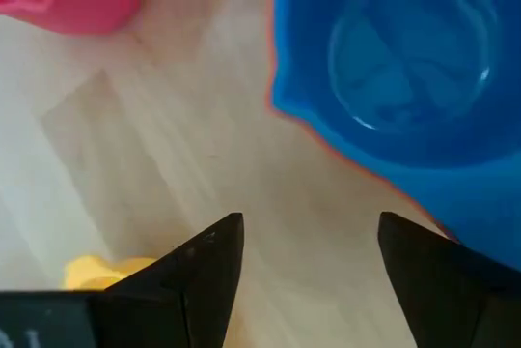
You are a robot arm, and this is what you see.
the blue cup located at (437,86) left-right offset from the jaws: Right 1.7 in
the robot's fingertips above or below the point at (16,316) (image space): Above
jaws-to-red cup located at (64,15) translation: Left 3.7 in / up 2.9 in / forward 1.4 in
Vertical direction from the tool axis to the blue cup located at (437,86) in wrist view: Up
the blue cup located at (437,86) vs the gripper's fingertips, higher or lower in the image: Higher
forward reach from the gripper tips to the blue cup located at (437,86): 0.6 in
